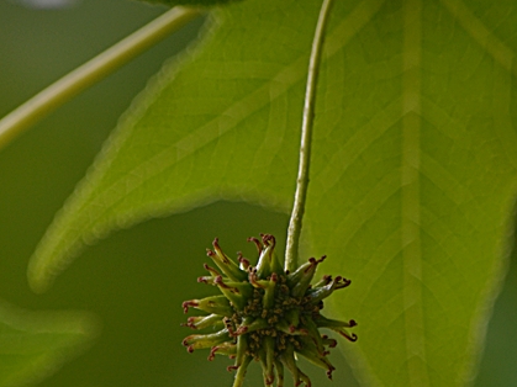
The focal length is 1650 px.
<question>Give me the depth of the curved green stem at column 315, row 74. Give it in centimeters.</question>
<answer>It's 28cm away.</answer>
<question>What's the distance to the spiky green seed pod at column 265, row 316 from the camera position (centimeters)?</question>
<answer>Roughly 27cm from the viewpoint.</answer>
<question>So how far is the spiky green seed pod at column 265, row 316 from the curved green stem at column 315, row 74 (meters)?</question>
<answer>Close to 0.04m.</answer>
